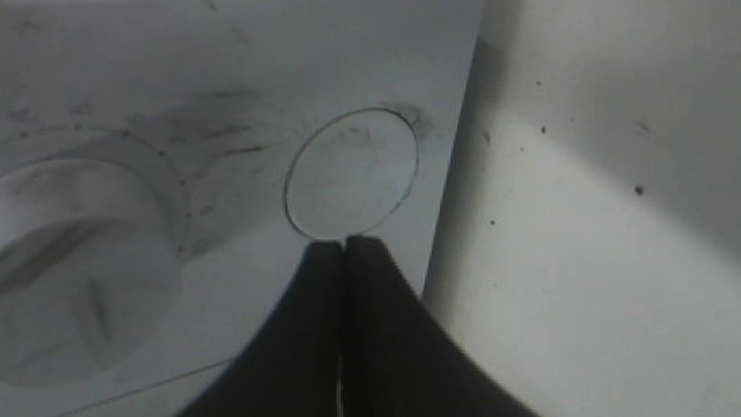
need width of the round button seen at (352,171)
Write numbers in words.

four centimetres

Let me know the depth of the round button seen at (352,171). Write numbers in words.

sixteen centimetres

